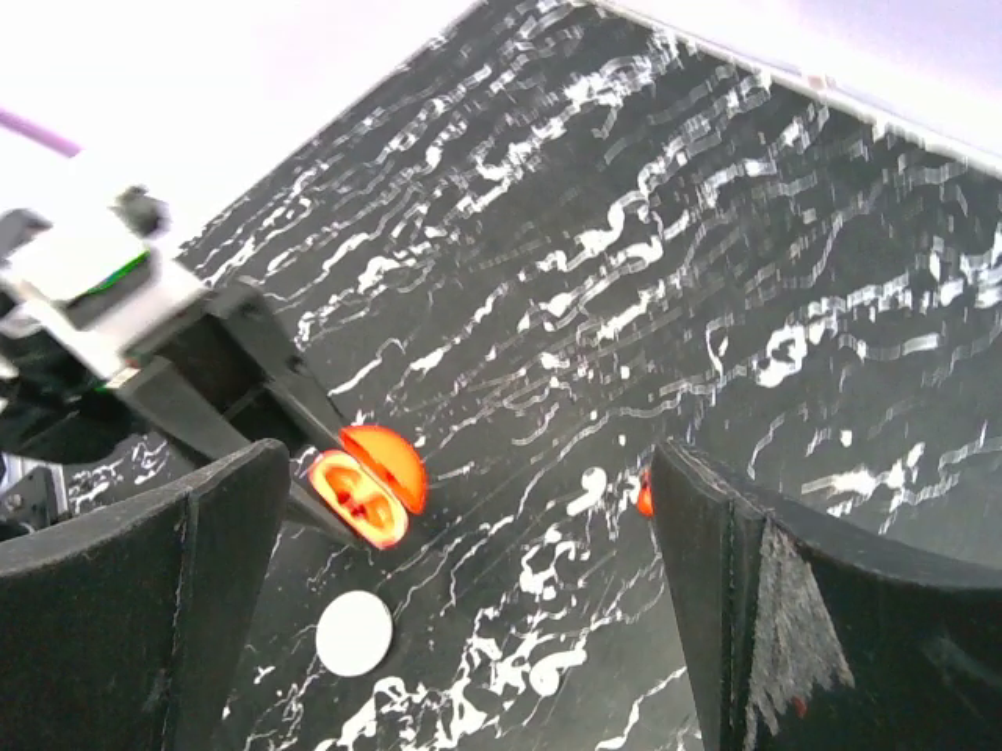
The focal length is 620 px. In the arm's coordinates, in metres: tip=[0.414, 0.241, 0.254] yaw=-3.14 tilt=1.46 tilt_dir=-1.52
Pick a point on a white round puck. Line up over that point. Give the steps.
White round puck: pixel (356, 621)
Going straight down, the gripper lands at: (641, 628)
Offset right in the picture ~ -0.173 m
Offset up in the picture ~ 0.015 m
Picture right, in the arm's axes = (cos(yaw), sin(yaw)) = (cos(-3.14), sin(-3.14)) = (-1.000, -0.002)
Picture up, in the arm's axes = (-sin(yaw), cos(yaw)) = (0.002, -1.000)
Move = offset right * picture right + offset up * picture up = -0.173 * (-1.000, -0.002) + 0.015 * (0.002, -1.000) = (0.173, -0.015) m
Target = tip + move = (0.414, 0.241) + (0.173, -0.015) = (0.587, 0.226) m
Distance to move = sqrt(0.173**2 + (-0.015)**2) = 0.174 m
Lined up before the move (within 0.02 m)? 0.174 >= 0.02, so no
